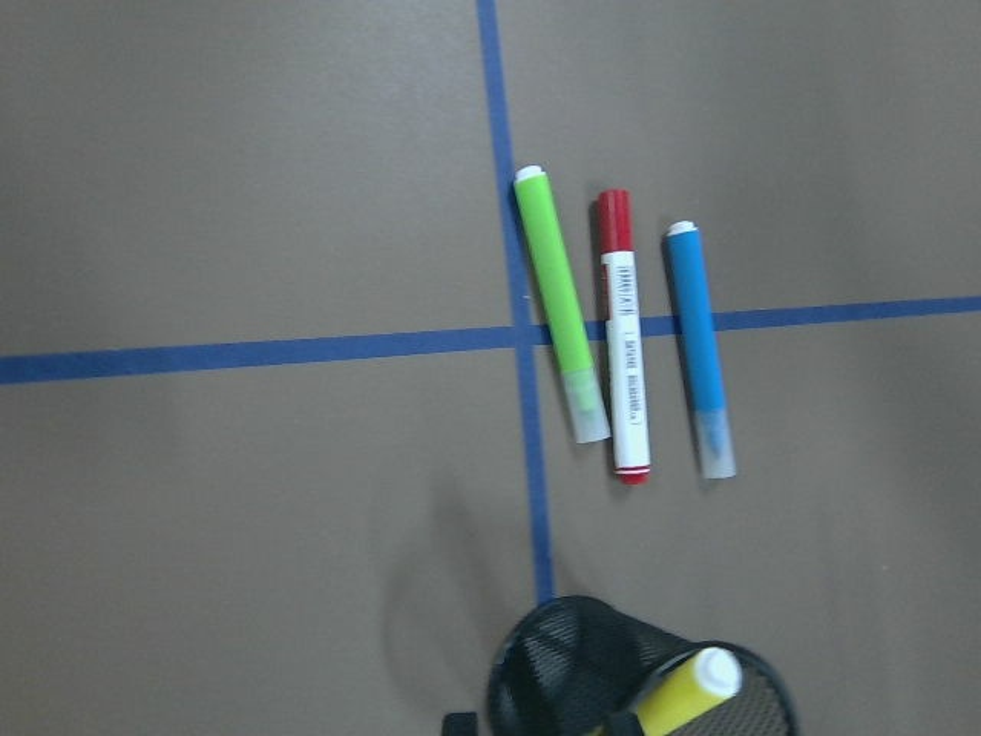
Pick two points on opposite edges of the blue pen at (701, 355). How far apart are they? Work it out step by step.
Physical size ≈ 13.2 cm
Endpoints: (681, 223), (720, 478)
Apparent size = sqrt((720 - 681)^2 + (478 - 223)^2) = 258 px
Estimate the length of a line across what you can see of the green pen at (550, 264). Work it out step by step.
Physical size ≈ 13.2 cm
Endpoints: (527, 168), (594, 440)
Apparent size = sqrt((594 - 527)^2 + (440 - 168)^2) = 280 px
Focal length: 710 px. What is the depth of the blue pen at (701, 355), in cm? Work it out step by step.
Depth = focal length * physical size / apparent size = 710 * 13.2 / 258 = 36.3 cm
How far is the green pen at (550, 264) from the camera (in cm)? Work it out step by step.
Depth = focal length * physical size / apparent size = 710 * 13.2 / 280 = 33.5 cm
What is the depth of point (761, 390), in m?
0.39
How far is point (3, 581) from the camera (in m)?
0.25
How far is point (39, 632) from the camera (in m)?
0.25
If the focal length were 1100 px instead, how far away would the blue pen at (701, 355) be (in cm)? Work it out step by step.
Depth = focal length * physical size / apparent size = 1100 * 13.2 / 258 = 56.3 cm
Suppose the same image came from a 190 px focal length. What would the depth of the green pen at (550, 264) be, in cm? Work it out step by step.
Depth = focal length * physical size / apparent size = 190 * 13.2 / 280 = 9.0 cm
